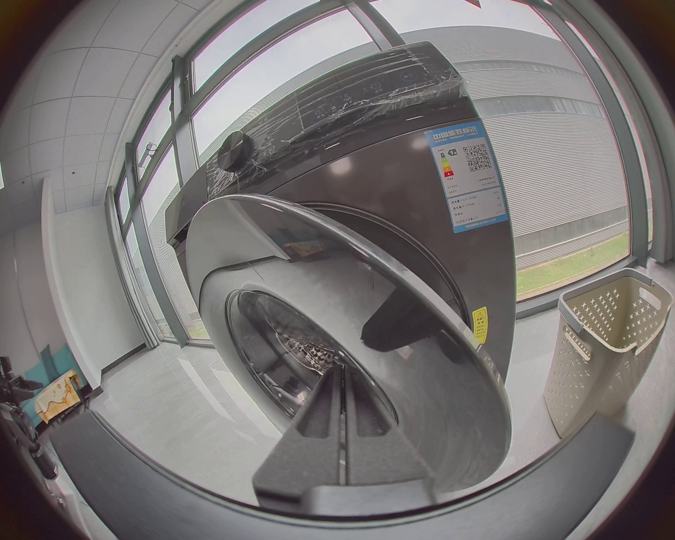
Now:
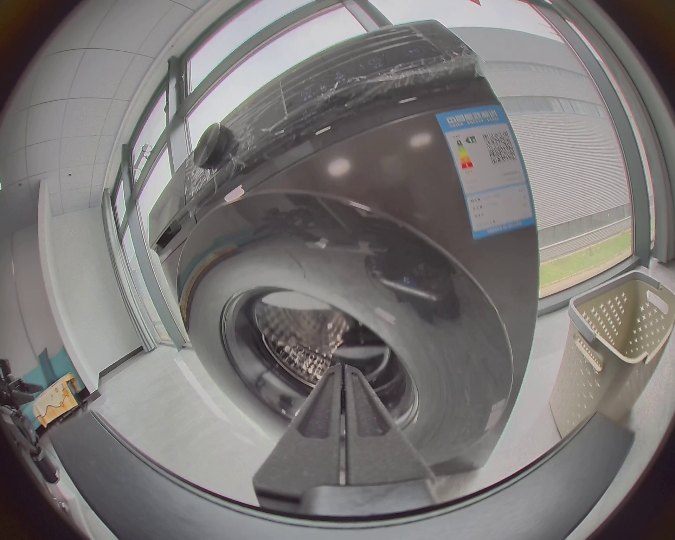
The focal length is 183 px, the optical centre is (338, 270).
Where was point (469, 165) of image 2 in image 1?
[451, 173]
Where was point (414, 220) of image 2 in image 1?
[404, 219]
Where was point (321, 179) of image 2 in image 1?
[329, 186]
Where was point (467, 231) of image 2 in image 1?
[449, 226]
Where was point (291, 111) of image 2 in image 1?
[307, 127]
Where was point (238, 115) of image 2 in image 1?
[258, 125]
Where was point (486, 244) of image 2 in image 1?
[465, 237]
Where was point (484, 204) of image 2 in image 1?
[463, 204]
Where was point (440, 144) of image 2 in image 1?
[427, 156]
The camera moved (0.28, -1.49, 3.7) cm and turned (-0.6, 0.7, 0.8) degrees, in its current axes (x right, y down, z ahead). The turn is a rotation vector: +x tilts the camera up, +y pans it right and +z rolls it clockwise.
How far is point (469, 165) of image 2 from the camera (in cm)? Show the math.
Same point in image 1: (451, 173)
Lens distortion: too large to triangulate
Estimated depth ≈ 11.3 cm
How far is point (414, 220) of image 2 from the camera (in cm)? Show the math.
Same point in image 1: (404, 219)
Lens distortion: small
Corrected for the turn = (404, 219) rotated by (0.6, -0.7, -0.8) degrees = (401, 216)
Disparity in x = 401 - 414 = -13 px
Pixels from centre = 401 - 338 = 63 px
Depth = (focal length × move right - pixels from centre × move ahead) / disparity = (183 × 0.28 - 63 × 3.7) / (-13) = (51.24 - 233.1) / (-13) = -181.86 / (-13) = 14.0 cm
